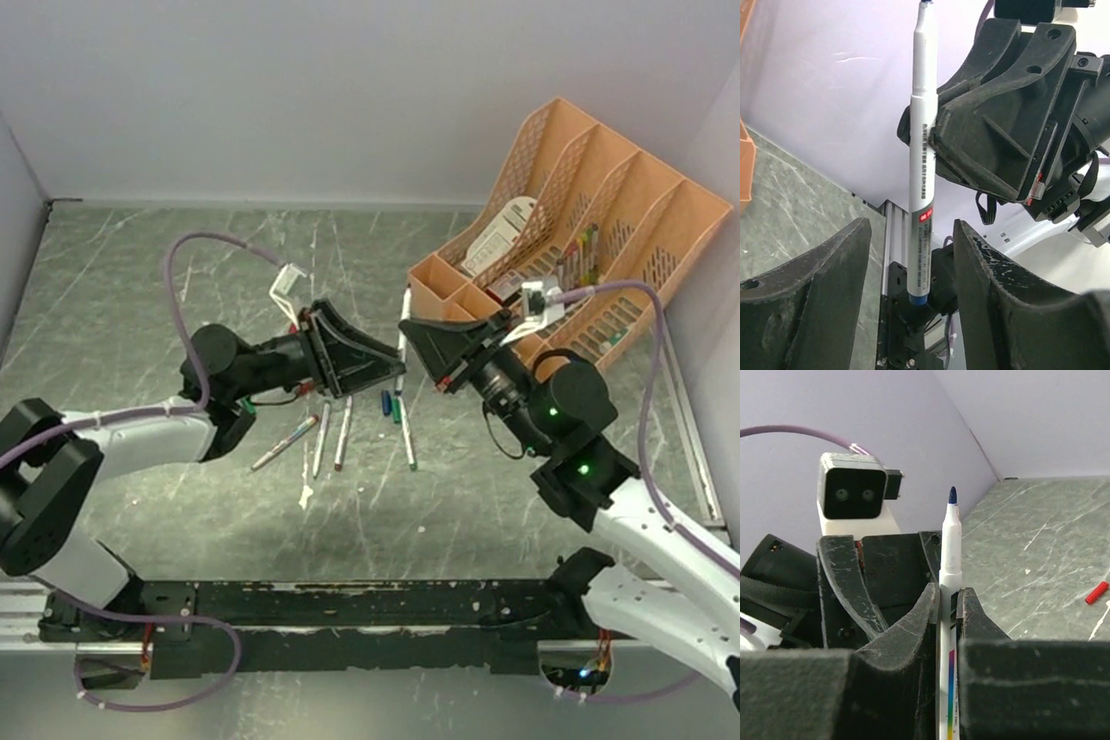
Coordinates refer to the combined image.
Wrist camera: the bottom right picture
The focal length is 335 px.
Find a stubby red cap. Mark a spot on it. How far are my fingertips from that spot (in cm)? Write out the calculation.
Where the fingertips would meet: at (954, 595), depth ≈ 14.9 cm
Stubby red cap: at (1095, 593), depth ≈ 50.5 cm
Ahead = object depth - fingertip depth = 50.5 - 14.9 = 35.6 cm
Right of the fingertips ≈ 20.0 cm
Down from the fingertips ≈ 4.2 cm
Distance = sqrt(ahead^2 + right^2 + down^2) = sqrt(35.6^2 + 20.0^2 + 4.2^2) = 41.0 cm
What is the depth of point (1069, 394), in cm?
65.0
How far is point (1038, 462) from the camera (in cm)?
85.0
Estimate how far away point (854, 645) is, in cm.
20.3
